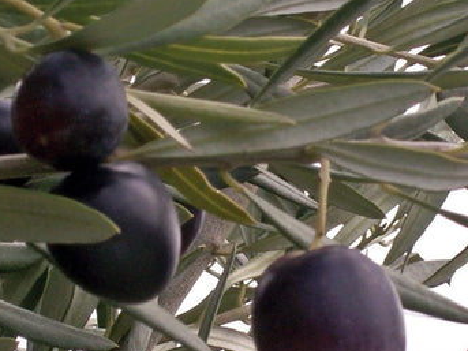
Q1. I'd like the distance from the camera to the olive stalk at (322, 204).
[a] 26 cm
[b] 12 cm
[c] 6 cm
A1. a

Q2. Report the point-to-point distance between the ripe olive at (330, 333) and the shaded leaf at (29, 323).
[a] 24 cm
[b] 8 cm
[c] 14 cm
A2. b

Q3. Find the distance between the olive fruit cluster at (81, 148) and the camera.
[a] 23 cm
[b] 48 cm
A3. a

Q4. the depth at the narrow green leaf at (302, 133)?
[a] 24 cm
[b] 36 cm
A4. a

